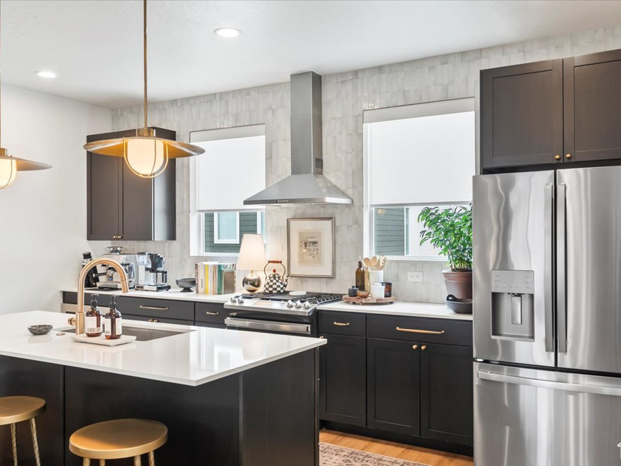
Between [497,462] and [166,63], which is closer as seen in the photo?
[497,462]

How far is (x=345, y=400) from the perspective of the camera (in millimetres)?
4100

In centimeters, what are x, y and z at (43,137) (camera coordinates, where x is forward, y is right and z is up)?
(537, -255, 91)

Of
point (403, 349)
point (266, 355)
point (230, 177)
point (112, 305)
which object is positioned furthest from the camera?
point (230, 177)

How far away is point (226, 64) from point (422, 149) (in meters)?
1.69

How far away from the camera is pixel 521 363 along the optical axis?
320 cm

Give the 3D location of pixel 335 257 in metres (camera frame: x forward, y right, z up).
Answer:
(4.75, 0.21, -0.20)

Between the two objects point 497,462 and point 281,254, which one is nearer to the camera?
point 497,462

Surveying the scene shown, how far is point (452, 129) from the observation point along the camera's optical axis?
4317 millimetres

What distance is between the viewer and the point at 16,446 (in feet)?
8.98

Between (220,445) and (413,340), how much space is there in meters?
1.90

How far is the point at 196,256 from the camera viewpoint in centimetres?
558

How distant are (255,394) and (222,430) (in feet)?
0.64

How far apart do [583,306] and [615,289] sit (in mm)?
180

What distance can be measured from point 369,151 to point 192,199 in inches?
75.8

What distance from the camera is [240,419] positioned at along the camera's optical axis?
7.29ft

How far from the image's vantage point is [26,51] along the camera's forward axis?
417 cm

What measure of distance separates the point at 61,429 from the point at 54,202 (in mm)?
3319

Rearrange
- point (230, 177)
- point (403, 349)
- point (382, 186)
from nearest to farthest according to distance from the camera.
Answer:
point (403, 349) < point (382, 186) < point (230, 177)

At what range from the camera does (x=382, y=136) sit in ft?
15.1

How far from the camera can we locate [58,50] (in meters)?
4.16

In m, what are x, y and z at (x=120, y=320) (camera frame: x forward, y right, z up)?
(2.76, -0.93, -0.43)
